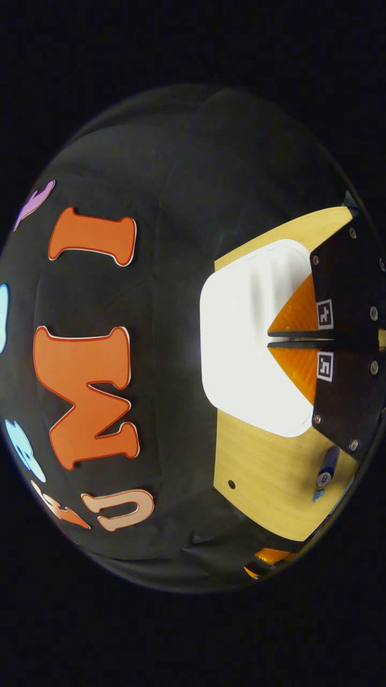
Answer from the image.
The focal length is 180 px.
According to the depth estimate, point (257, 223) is 534 millimeters from the camera.
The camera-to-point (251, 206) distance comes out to 474 millimeters.
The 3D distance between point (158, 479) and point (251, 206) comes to 1046 millimeters.
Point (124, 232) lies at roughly 349 millimeters from the camera.
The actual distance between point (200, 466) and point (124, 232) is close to 840 millimeters.
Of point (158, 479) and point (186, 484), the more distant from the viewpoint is point (186, 484).
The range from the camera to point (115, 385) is 349 millimeters.
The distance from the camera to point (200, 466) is 548 millimeters.
